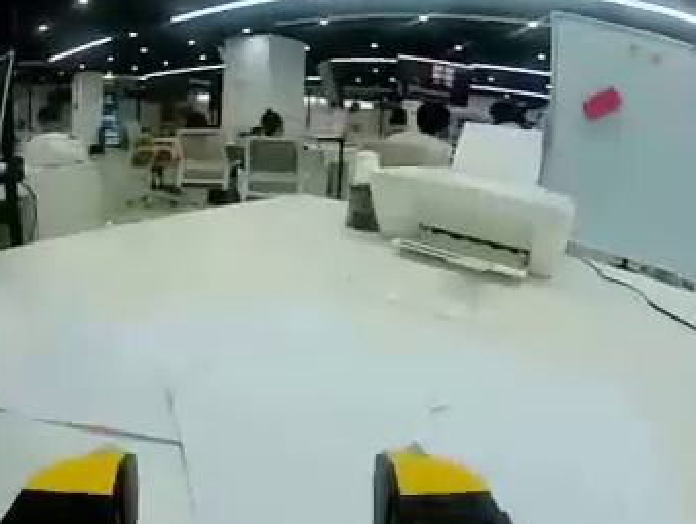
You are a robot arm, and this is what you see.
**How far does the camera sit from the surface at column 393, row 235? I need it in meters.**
0.939

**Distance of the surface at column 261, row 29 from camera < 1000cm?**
Yes.

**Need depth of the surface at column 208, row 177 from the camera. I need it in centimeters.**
369.8

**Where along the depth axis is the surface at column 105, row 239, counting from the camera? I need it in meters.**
0.731

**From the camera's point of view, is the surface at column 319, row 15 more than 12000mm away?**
No.

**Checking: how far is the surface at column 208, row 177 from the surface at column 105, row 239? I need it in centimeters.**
315.2

